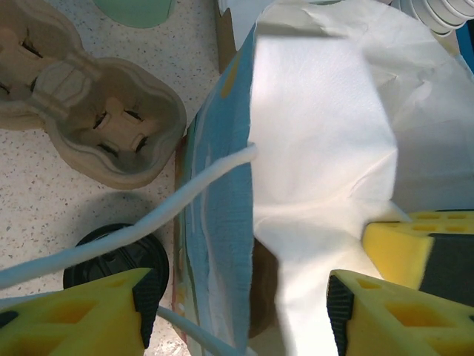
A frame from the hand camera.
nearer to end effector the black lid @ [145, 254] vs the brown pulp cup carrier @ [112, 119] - the black lid
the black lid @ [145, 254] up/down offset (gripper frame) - down: 12.3 cm
